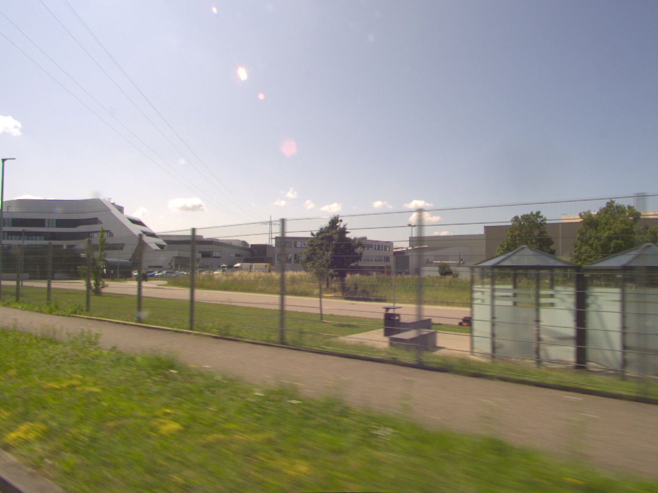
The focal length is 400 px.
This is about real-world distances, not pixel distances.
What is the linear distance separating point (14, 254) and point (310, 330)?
1055cm

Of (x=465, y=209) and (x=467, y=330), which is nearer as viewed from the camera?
(x=465, y=209)

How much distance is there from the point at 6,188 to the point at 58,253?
1581 cm

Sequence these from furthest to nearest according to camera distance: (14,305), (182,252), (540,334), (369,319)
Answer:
1. (369,319)
2. (14,305)
3. (540,334)
4. (182,252)

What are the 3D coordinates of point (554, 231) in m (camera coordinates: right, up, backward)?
(38.74, 2.56, -67.88)

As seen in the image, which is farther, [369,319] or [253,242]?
[369,319]

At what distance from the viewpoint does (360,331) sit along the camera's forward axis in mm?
14794

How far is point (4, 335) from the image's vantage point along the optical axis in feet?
23.8

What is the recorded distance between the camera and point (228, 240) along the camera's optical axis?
785 cm

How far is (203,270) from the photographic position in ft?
26.9

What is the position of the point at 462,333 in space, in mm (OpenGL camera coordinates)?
(4980, -3129, -14827)

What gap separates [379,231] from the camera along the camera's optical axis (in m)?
5.92

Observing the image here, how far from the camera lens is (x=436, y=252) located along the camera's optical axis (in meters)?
5.37

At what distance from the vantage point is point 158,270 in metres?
9.24

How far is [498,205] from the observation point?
5023 mm

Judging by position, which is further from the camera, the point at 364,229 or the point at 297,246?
the point at 297,246

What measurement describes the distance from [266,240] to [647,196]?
17.9ft

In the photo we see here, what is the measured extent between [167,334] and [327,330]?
25.0 ft

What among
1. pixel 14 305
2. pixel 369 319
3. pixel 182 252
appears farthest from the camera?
pixel 369 319

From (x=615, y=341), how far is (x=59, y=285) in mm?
14765

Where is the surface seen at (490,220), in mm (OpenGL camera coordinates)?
(2073, 330, -5124)

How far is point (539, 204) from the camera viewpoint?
15.4ft

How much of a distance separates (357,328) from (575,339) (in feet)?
26.2
